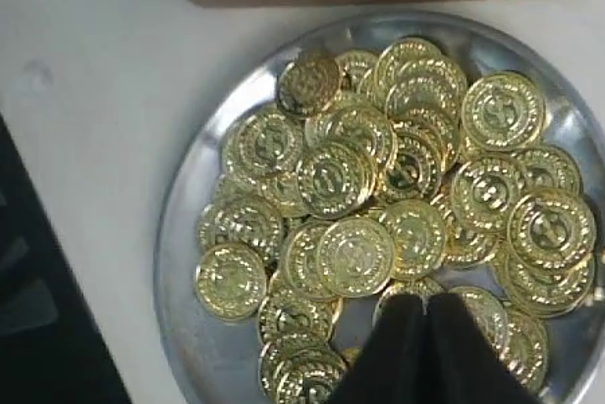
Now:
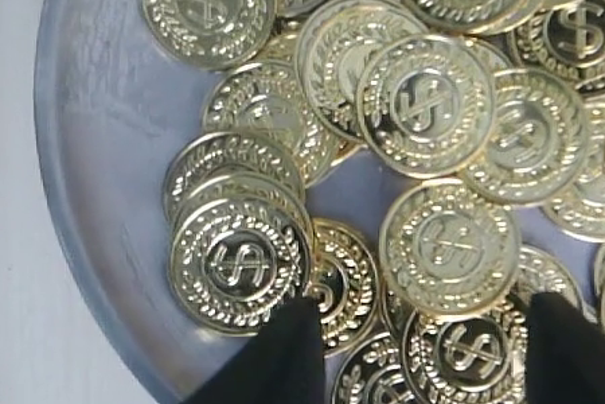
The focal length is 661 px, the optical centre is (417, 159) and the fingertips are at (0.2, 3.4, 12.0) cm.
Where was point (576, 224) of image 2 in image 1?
[467, 261]
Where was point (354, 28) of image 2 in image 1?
[301, 245]
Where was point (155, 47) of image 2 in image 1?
[221, 322]
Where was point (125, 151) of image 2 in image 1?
[233, 382]
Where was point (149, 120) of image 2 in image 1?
[236, 359]
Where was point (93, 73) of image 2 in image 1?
[198, 353]
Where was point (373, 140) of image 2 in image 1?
[341, 292]
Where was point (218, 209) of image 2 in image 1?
[289, 379]
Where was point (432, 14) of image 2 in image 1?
[332, 213]
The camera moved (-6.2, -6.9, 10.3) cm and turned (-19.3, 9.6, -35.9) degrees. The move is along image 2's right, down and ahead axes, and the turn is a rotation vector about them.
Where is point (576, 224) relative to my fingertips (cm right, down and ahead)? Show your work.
Match in image 1: (467, 261)
Lens distortion: small
With the camera's turn undone = (467, 261) rotated by (19.3, -9.6, 35.9) degrees = (361, 26)
Parallax in x = 361 - 576 = -215 px
Pixels from centre = 361 - 417 = -56 px
Depth = (focal length * move right - pixels from centre * move ahead) / parallax = (661 * (-6.2) - (-56) * 10.3) / (-215) = (-4098.2 - (-576.8)) / (-215) = -3521.4 / (-215) = 16.4 cm
Right of the camera = (x - centre x) * depth / focal length = (576 - 417) * 16.4 / 661 = 3.9 cm
Down from the camera = (y - centre y) * depth / focal length = (224 - 159) * 16.4 / 661 = 1.6 cm
Offset = (right, down, depth) - fingertips = (3.9, 1.6, 16.4) - (0.2, 3.4, 12.0) = (3.7, -1.8, 4.4) cm
Between the fingers? no
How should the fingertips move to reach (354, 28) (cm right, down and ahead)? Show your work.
Match in image 1: (301, 245)
Lens distortion: small
With the camera's turn undone = (301, 245) rotated by (19.3, -9.6, 35.9) degrees = (223, -96)
Parallax in x = 223 - 354 = -131 px
Pixels from centre = 223 - 417 = -194 px
Depth = (focal length * move right - pixels from centre * move ahead) / parallax = (661 * (-6.2) - (-194) * 10.3) / (-131) = (-4098.2 - (-1998.2)) / (-131) = -2100 / (-131) = 16.0 cm
Right of the camera = (x - centre x) * depth / focal length = (354 - 417) * 16.0 / 661 = -1.5 cm
Down from the camera = (y - centre y) * depth / focal length = (28 - 159) * 16.0 / 661 = -3.2 cm
Offset = (right, down, depth) - fingertips = (-1.5, -3.2, 16.0) - (0.2, 3.4, 12.0) = (-1.7, -6.6, 4.0) cm
Between the fingers? no
